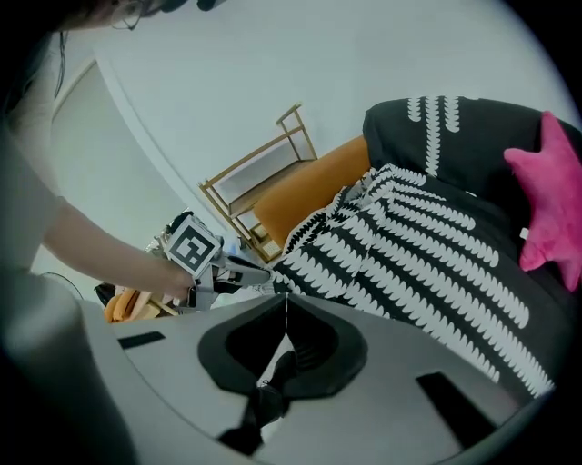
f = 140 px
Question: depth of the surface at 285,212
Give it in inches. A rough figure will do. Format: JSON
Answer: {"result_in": 18}

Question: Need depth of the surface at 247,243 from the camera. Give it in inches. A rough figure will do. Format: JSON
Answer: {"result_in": 36}

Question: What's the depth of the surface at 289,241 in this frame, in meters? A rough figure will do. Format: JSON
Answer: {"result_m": 0.48}

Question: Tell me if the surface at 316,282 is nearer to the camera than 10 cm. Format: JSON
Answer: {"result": false}

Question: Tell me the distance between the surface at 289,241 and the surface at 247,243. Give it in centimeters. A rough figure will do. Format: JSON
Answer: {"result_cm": 52}

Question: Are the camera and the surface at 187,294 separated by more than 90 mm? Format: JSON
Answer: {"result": true}

